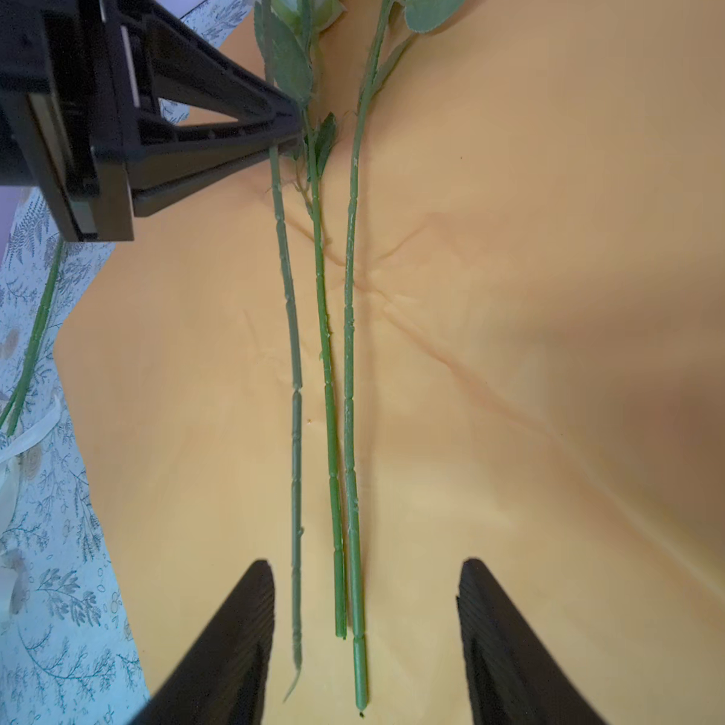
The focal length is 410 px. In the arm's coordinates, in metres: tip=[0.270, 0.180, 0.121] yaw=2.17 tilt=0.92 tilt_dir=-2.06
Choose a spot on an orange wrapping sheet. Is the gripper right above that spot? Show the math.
Orange wrapping sheet: pixel (657, 217)
Where the gripper would land: (486, 541)
Gap right in the image ≈ 0.087 m
Gap up in the image ≈ 0.125 m
Image right, in the arm's axes = (cos(yaw), sin(yaw)) = (cos(2.17), sin(2.17)) = (-0.564, 0.826)
Image up, in the arm's axes = (-sin(yaw), cos(yaw)) = (-0.826, -0.564)
Move = gap right * image right + gap up * image up = 0.087 * (-0.564, 0.826) + 0.125 * (-0.826, -0.564) = (-0.152, 0.001) m
Target = tip + move = (0.270, 0.180) + (-0.152, 0.001) = (0.118, 0.181) m
Length of the move = sqrt((-0.152)^2 + 0.001^2) = 0.152 m
Lined up (within 0.02 m)? 0.152 >= 0.02, so no
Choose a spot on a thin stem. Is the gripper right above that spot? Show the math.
Thin stem: pixel (315, 172)
Where the gripper would land: (486, 541)
Gap right in the image ≈ -0.095 m
Gap up in the image ≈ 0.221 m
Image right, in the arm's axes = (cos(yaw), sin(yaw)) = (cos(2.17), sin(2.17)) = (-0.564, 0.826)
Image up, in the arm's axes = (-sin(yaw), cos(yaw)) = (-0.826, -0.564)
Move = gap right * image right + gap up * image up = -0.095 * (-0.564, 0.826) + 0.221 * (-0.826, -0.564) = (-0.129, -0.203) m
Target = tip + move = (0.270, 0.180) + (-0.129, -0.203) = (0.141, -0.023) m
Length of the move = sqrt((-0.129)^2 + (-0.203)^2) = 0.241 m
Lined up (within 0.02 m)? 0.241 >= 0.02, so no
